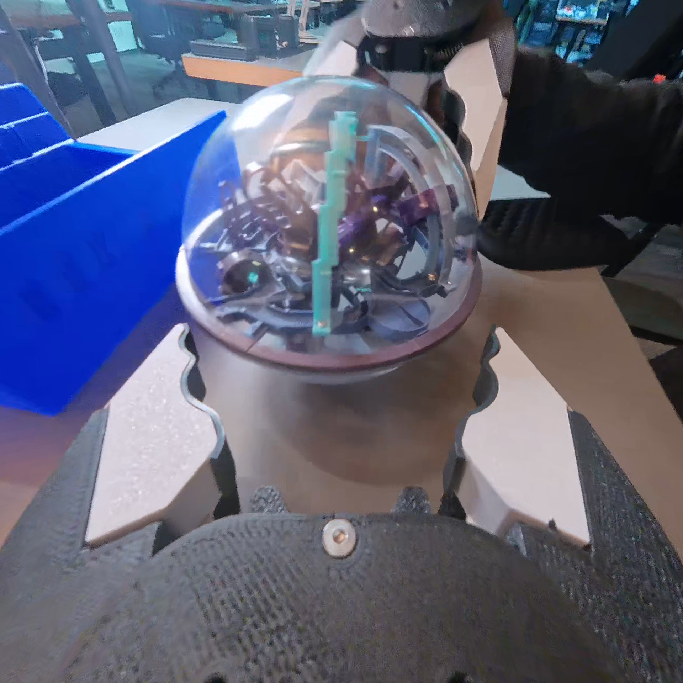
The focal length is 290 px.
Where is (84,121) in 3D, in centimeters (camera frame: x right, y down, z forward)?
(-201.4, -172.9, 224.9)

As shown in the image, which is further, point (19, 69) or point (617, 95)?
point (19, 69)

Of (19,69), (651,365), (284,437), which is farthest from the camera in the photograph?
(19,69)

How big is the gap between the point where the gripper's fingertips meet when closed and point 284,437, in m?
0.09

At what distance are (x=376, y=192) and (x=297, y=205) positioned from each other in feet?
0.11

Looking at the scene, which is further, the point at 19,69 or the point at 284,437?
the point at 19,69

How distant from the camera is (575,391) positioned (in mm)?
214

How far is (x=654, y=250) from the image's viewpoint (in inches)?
69.00

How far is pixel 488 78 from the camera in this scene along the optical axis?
15.6cm

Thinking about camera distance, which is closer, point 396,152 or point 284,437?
point 396,152

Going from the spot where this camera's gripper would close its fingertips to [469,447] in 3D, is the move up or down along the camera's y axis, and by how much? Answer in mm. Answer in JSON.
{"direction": "down", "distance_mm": 40}

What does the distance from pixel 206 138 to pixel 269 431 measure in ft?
0.85

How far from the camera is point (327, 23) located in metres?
4.04

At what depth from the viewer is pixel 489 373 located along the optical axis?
0.312 feet

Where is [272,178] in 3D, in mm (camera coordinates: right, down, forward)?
(-27, -64, 113)

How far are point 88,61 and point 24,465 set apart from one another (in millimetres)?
2502

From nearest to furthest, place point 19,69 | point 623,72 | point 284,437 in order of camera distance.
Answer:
point 284,437 → point 19,69 → point 623,72

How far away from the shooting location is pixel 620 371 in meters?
0.23

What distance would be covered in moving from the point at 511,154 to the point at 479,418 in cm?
32.6

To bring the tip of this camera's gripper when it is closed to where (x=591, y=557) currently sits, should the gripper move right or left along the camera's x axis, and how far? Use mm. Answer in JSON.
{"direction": "right", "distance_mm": 45}

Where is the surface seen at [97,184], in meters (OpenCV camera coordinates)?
(-0.141, -0.091, 0.166)

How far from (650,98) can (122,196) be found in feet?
1.47

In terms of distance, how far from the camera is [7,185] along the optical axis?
27.9 centimetres

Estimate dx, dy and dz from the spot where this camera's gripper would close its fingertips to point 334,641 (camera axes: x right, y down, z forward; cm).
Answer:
(-0.1, 5.6, -11.3)

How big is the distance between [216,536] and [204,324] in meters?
0.09

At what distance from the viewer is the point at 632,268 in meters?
1.63

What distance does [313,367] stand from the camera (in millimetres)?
108
